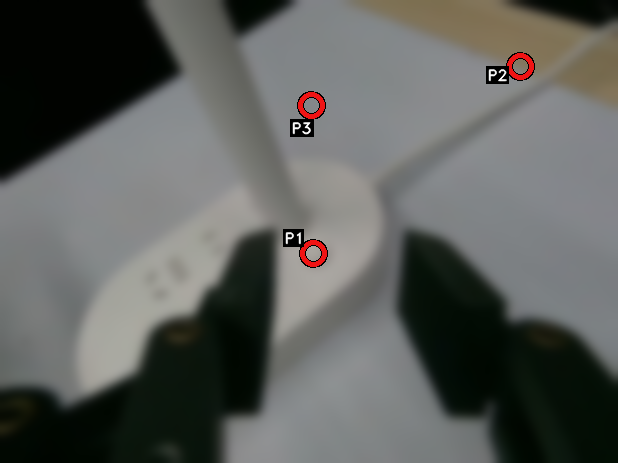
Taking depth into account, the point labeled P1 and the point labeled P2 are 0.23 metres apart.
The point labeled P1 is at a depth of 0.21 metres.
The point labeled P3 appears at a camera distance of 0.34 metres.
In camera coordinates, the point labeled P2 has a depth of 0.31 metres.
